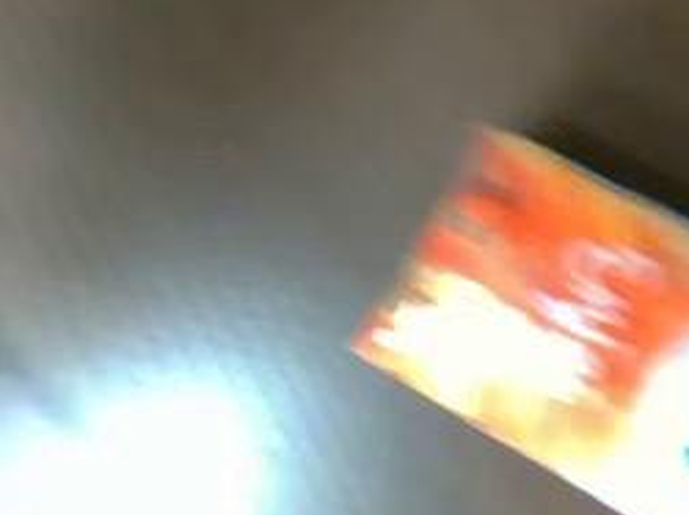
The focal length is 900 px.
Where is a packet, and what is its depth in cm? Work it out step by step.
Position in the image: (585, 320)
Edge pixels: (540, 461), (685, 220)
Apparent span = sqrt((685 - 540)^2 + (461 - 220)^2) = 281 px
True span ≈ 5.1 cm
Distance from the camera = focal length * true span / apparent span = 900 * 5.1 / 281 = 16.3 cm
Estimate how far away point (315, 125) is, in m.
0.20
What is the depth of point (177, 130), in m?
0.21
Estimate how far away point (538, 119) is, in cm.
18.7
